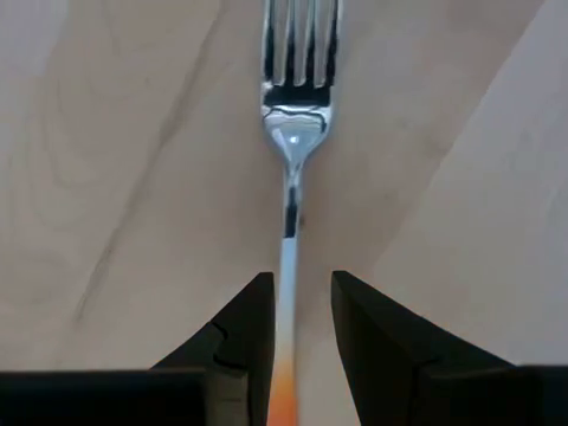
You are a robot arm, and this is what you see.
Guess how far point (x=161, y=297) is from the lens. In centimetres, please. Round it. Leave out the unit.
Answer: 15
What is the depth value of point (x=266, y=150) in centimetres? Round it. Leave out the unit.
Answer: 14
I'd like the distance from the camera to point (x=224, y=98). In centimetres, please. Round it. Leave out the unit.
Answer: 14
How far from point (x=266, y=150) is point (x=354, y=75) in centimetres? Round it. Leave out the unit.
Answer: 4
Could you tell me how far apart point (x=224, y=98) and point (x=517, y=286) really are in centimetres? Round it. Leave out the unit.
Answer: 13
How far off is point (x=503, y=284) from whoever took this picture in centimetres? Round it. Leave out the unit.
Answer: 15
